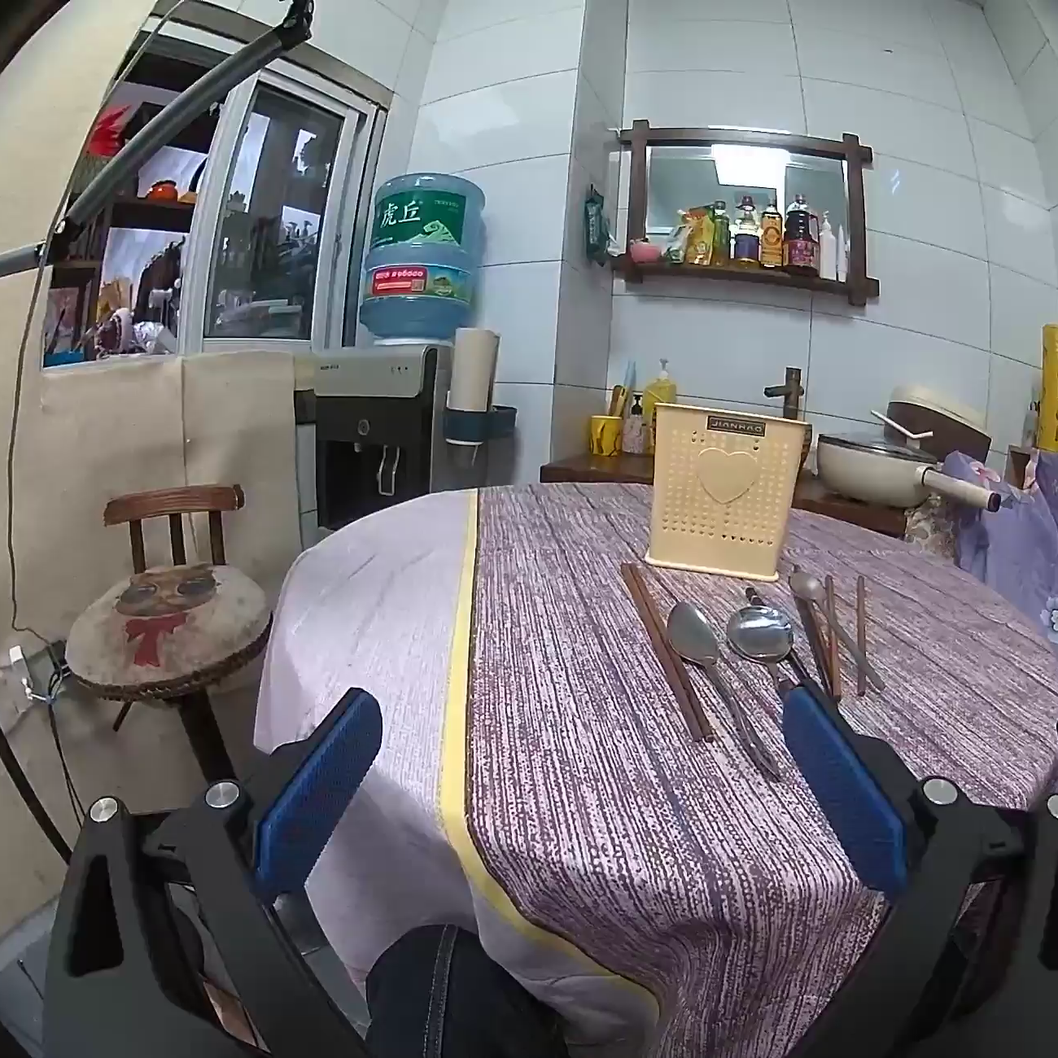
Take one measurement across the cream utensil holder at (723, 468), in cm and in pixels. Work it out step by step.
Physical span ≈ 12.9 cm
Edge pixels: (654, 483), (791, 502)
Span in the image = √((791 − 654)² + (502 − 483)²) = 138 px
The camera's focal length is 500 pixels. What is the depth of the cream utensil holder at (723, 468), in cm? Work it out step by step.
Depth = focal length × physical span / span in the image = 500 × 12.9 / 138 = 46.7 cm
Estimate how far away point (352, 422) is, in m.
0.954
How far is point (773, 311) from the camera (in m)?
1.234
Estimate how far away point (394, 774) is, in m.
0.188
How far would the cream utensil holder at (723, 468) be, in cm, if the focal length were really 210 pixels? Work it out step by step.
Depth = focal length × physical span / span in the image = 210 × 12.9 / 138 = 19.6 cm
